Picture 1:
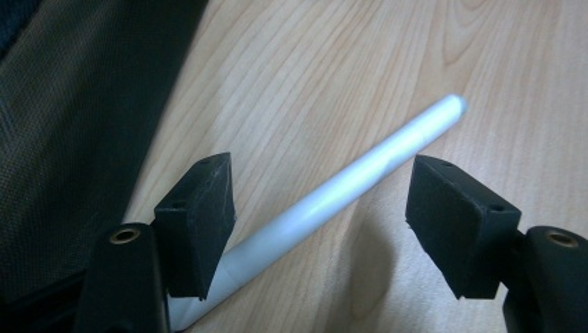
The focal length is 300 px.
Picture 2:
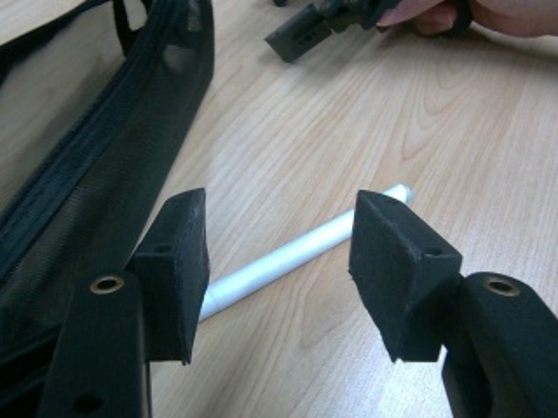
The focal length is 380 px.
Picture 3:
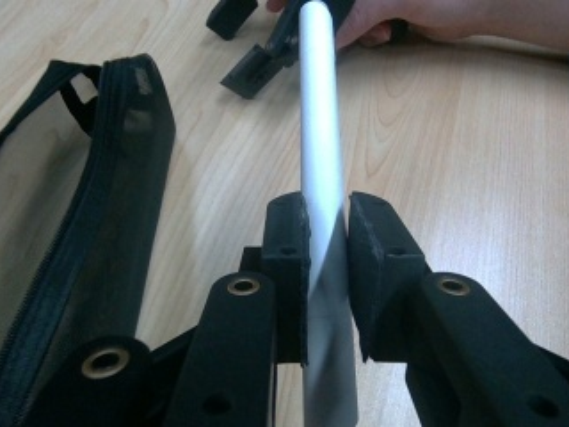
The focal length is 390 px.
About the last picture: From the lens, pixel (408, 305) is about 7.8 centimeters away.
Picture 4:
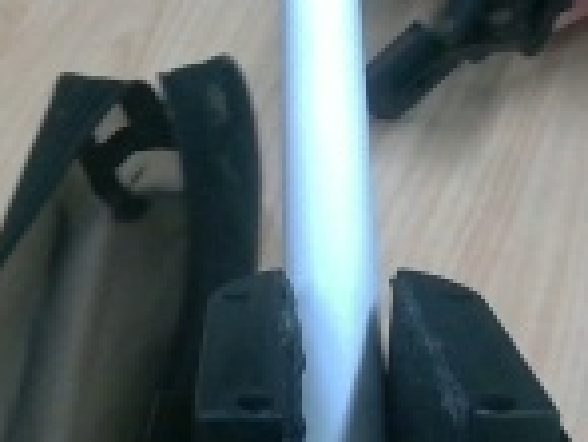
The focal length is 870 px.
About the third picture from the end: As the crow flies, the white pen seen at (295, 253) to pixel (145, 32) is 12.1 centimeters.
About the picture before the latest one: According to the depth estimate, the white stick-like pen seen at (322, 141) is 10.9 centimeters from the camera.
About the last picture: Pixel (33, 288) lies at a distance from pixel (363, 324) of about 22.8 centimeters.
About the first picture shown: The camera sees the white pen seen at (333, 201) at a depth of 11.7 centimeters.
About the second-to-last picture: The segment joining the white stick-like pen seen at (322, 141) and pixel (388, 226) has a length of 3.5 centimeters.
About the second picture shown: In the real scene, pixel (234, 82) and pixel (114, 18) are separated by 8.4 centimeters, point to point.
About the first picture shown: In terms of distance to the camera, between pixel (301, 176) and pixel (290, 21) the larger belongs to pixel (290, 21).
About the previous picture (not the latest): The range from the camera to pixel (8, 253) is 22.8 centimeters.
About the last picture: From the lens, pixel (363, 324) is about 10.1 centimeters away.
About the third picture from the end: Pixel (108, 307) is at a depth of 6.4 centimeters.
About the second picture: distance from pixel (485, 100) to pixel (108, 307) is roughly 27.8 centimeters
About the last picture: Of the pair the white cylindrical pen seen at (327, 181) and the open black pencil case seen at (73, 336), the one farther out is the open black pencil case.
